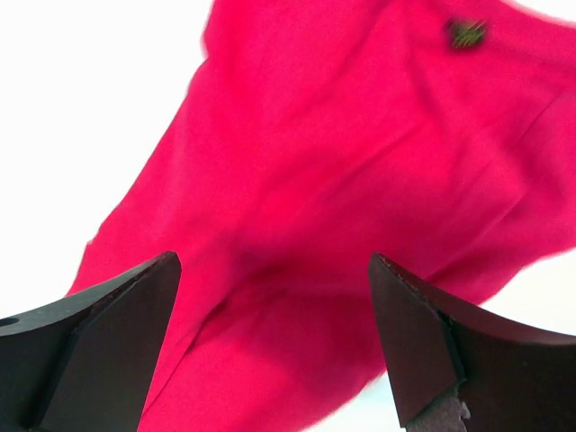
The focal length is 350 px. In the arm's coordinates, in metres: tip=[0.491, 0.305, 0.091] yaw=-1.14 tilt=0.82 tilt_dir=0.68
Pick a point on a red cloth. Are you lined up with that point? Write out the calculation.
Red cloth: pixel (335, 137)
Where the gripper would land, going straight down: (301, 241)
Gap right in the image ~ 0.018 m
Gap up in the image ~ 0.058 m
Image right, in the arm's axes = (cos(yaw), sin(yaw)) = (cos(-1.14), sin(-1.14)) = (0.418, -0.909)
Image up, in the arm's axes = (-sin(yaw), cos(yaw)) = (0.909, 0.418)
Move = gap right * image right + gap up * image up = 0.018 * (0.418, -0.909) + 0.058 * (0.909, 0.418) = (0.060, 0.008) m
Target = tip + move = (0.491, 0.305) + (0.060, 0.008) = (0.551, 0.313) m
Distance to move = sqrt(0.060**2 + 0.008**2) = 0.061 m
Lined up (within 0.02 m)? 0.061 >= 0.02, so no
